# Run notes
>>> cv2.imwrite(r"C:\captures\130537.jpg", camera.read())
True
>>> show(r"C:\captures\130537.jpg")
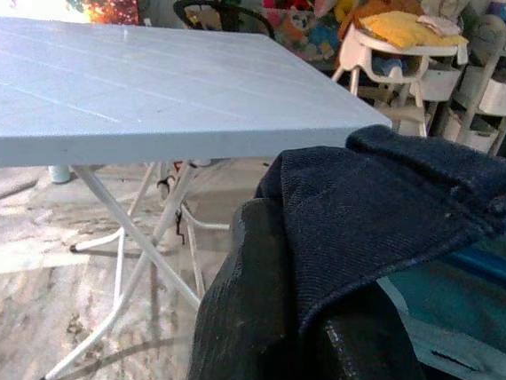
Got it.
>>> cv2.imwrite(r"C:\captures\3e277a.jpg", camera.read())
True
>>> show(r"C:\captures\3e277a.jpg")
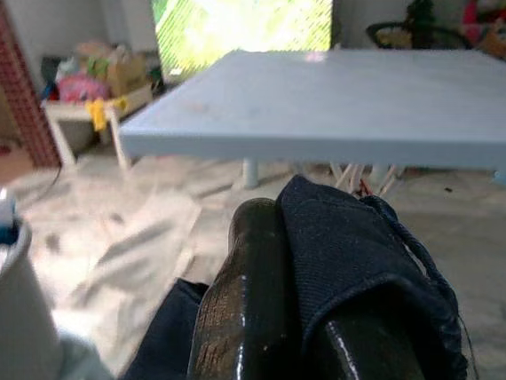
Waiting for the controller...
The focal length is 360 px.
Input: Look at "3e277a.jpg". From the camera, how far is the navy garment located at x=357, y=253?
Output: 6.2 cm
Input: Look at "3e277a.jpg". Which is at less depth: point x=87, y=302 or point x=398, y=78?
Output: Point x=398, y=78
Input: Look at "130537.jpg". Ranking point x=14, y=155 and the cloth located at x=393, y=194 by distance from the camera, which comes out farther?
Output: Point x=14, y=155
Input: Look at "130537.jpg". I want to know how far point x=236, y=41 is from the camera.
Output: 100.8 cm
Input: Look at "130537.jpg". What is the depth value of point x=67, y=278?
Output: 115.4 cm
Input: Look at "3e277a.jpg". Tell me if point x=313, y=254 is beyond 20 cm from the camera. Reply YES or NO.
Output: NO
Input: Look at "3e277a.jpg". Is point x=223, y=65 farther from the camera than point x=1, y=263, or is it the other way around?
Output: Point x=223, y=65
